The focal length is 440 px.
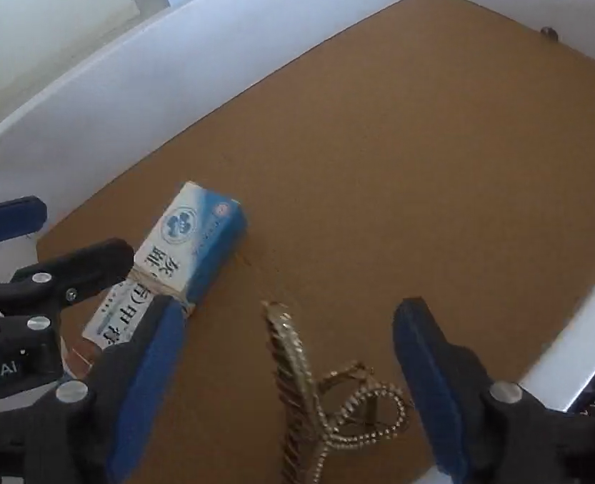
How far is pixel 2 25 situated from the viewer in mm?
1421

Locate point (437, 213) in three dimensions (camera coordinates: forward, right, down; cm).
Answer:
(23.8, 7.8, -1.5)

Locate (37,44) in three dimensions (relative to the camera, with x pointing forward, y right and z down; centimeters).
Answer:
(158.6, -118.0, -86.1)

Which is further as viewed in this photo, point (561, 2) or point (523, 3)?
point (523, 3)

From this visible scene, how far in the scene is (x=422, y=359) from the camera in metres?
0.093

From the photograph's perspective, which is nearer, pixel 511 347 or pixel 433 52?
pixel 511 347

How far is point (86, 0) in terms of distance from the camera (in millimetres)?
1590

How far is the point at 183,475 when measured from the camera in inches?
7.56

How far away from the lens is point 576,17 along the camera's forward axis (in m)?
0.258

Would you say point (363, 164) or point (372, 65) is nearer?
point (363, 164)

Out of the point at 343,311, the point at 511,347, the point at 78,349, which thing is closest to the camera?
the point at 511,347

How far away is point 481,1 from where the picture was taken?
32.8cm

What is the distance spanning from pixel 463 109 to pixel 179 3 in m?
0.213

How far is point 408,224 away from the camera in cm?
23.9

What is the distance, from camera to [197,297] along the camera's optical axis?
0.788 feet

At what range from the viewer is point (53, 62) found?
1.690 metres

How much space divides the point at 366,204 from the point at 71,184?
0.222 metres

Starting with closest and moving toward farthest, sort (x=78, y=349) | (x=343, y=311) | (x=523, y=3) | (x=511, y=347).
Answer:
(x=511, y=347)
(x=343, y=311)
(x=78, y=349)
(x=523, y=3)

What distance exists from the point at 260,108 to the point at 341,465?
25.3 centimetres

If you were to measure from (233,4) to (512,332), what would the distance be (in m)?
0.284

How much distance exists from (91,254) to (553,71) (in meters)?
0.324

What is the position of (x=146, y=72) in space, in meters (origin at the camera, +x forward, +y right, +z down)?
(0.287, -0.109, -0.120)

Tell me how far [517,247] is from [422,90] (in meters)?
0.139
